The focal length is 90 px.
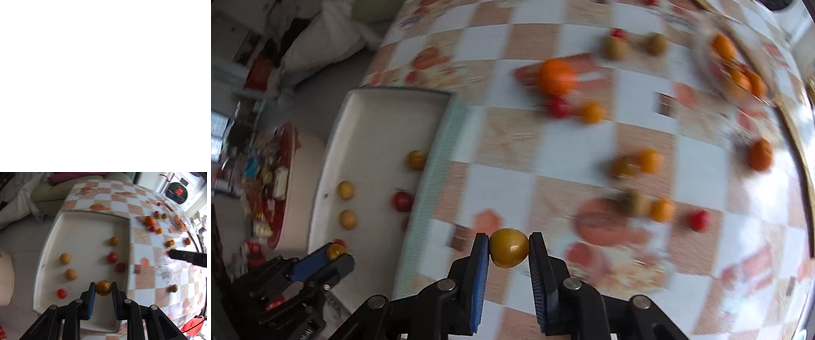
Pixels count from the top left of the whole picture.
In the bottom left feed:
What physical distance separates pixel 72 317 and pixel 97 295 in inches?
5.46

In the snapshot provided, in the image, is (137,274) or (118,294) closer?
(118,294)

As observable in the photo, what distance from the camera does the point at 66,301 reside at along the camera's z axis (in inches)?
6.64

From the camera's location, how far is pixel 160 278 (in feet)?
0.680

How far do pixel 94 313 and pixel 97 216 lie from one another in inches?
10.05

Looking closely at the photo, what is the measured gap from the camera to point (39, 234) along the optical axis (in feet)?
2.797

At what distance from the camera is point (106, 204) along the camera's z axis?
286 millimetres

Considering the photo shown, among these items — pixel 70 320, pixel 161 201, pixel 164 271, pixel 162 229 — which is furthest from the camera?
pixel 161 201

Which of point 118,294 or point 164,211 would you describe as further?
point 164,211

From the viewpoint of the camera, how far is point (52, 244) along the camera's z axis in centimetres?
21.4

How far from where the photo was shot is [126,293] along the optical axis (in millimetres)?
157

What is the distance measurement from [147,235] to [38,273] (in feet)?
1.074

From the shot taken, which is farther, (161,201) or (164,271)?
(161,201)

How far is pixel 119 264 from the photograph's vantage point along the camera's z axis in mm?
195

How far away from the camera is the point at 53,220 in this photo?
36.51 inches

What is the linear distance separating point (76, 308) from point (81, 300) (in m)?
0.012

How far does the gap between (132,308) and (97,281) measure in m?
0.137

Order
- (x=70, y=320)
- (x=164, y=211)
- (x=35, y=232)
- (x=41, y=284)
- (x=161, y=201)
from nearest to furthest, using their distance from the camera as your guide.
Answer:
(x=70, y=320), (x=41, y=284), (x=164, y=211), (x=161, y=201), (x=35, y=232)

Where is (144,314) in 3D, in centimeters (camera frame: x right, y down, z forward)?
(3.7, 5.1, 5.7)

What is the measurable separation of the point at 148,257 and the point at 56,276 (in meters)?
0.251

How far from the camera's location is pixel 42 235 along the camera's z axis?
0.848m

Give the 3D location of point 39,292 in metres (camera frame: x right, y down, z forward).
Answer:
(-0.164, 0.090, 0.161)

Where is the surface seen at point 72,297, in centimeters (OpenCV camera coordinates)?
(-7.1, 9.4, 17.4)
